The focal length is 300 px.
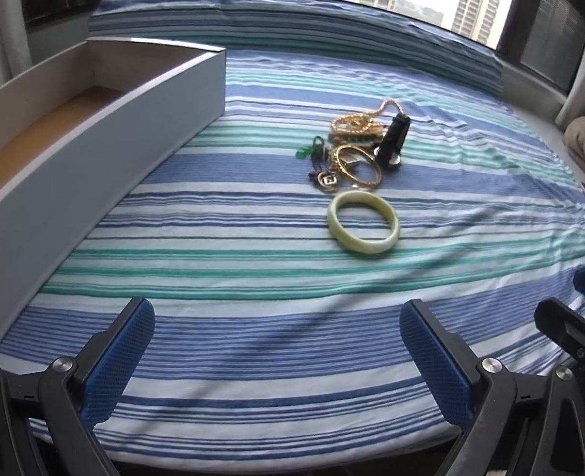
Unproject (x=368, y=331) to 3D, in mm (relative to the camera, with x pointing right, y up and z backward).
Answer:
(62, -76, -230)

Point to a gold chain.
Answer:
(355,123)

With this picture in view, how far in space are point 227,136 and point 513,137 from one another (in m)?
0.644

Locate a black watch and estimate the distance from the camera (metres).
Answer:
(394, 138), 0.332 metres

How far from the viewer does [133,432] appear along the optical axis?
0.151 metres

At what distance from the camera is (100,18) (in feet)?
1.516

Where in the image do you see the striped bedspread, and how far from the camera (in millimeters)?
(229, 356), 201 millimeters

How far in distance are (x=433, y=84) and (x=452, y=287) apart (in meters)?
0.592

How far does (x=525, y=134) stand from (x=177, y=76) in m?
0.813

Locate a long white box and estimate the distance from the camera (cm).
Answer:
[36, 186], 16.2 cm

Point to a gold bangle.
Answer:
[359, 167]

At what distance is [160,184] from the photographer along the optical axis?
29.3 cm

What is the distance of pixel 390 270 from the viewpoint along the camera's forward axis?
263 millimetres

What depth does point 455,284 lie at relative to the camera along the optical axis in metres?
0.268

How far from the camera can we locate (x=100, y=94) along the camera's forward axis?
0.401 metres

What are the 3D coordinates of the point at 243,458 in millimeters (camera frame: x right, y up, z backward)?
(-30, -148, -158)

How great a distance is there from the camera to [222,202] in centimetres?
29.0

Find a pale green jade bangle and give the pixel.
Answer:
(363, 223)

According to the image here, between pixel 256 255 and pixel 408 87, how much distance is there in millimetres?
548

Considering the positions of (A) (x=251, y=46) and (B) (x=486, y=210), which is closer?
(B) (x=486, y=210)

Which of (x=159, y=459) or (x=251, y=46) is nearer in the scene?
(x=159, y=459)

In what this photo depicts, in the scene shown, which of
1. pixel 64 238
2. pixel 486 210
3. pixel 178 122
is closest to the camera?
pixel 64 238

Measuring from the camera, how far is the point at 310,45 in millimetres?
603
